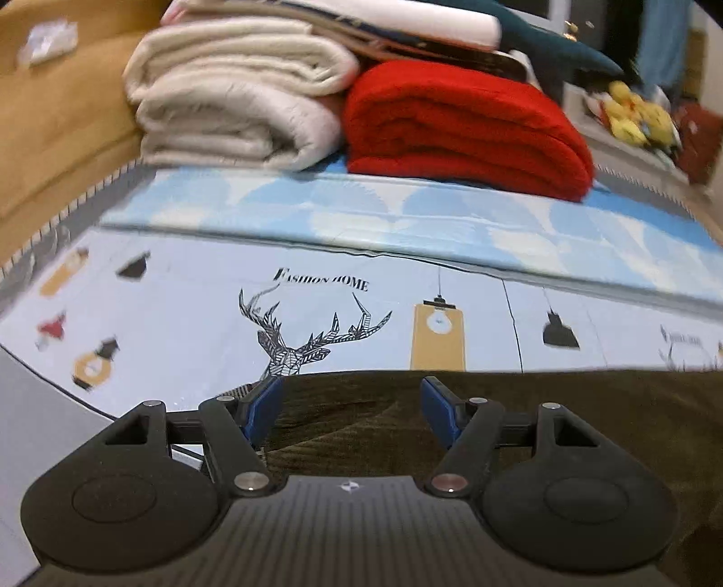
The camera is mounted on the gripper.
Tell me the distance from the camera to the spot at pixel (117, 320). Write numbers in words. Three hundred sixty-seven millimetres
Using depth, how far is the spot at pixel (409, 426) from the spot at pixel (87, 133)? Write numbers in words. Nine hundred seventy millimetres
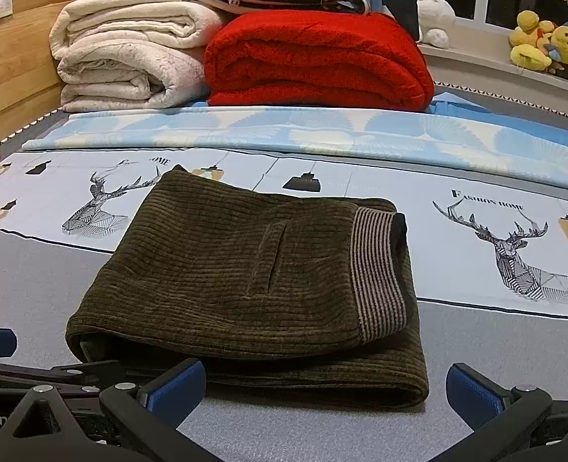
Tell me the distance from the camera to the spot at pixel (93, 235). Write numbers in words. Four hundred ninety-four millimetres
Using depth, how far is the spot at pixel (93, 235) from the spot at pixel (362, 66)? Write numbers in words. Six hundred eighty-two millimetres
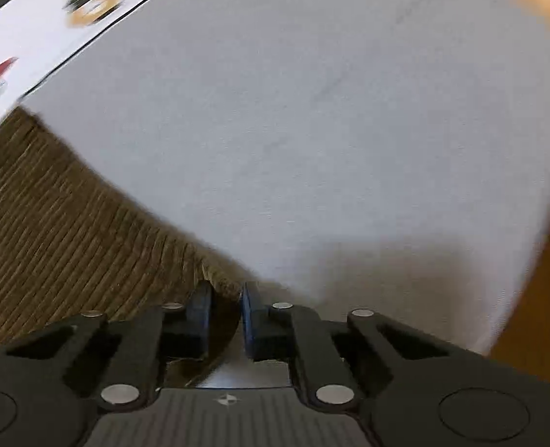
Tell me the distance from the camera to the spot at pixel (437, 273). Write numbers in words. Two hundred ten millimetres
Using depth, how far is the spot at pixel (353, 237) from the spot at pixel (417, 61)? Write numbers in words. One hundred sixty-three millimetres
